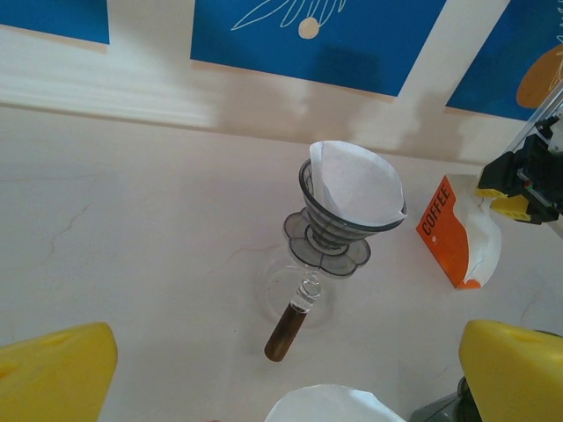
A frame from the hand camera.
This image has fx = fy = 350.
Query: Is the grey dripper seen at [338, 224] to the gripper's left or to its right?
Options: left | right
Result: right
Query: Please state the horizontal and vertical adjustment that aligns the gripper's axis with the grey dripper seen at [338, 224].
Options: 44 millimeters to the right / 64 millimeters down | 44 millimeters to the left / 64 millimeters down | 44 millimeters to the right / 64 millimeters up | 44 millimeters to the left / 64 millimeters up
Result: 44 millimeters to the right / 64 millimeters down
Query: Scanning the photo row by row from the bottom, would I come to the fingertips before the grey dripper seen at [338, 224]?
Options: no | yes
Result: yes
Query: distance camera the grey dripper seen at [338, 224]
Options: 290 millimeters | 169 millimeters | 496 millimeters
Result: 290 millimeters
